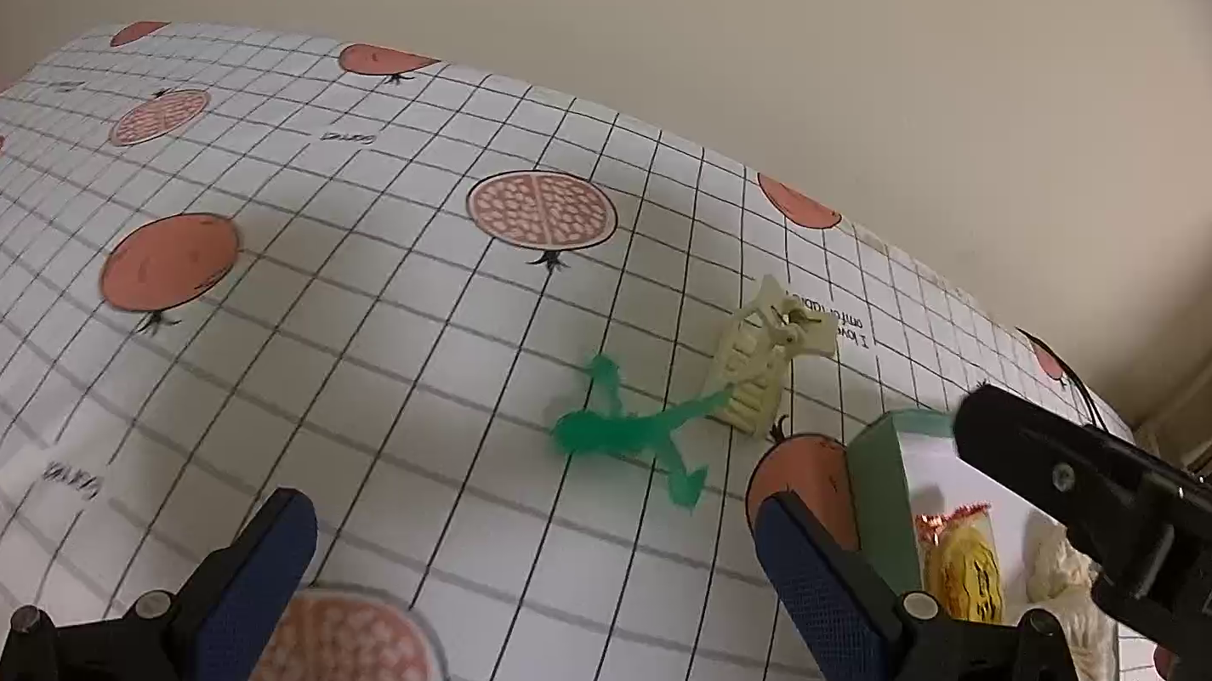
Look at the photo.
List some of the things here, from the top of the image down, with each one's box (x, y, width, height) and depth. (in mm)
- beige plastic toy: [702, 275, 135, 159]; 185 mm
- green rubber toy: [551, 353, 180, 155]; 164 mm

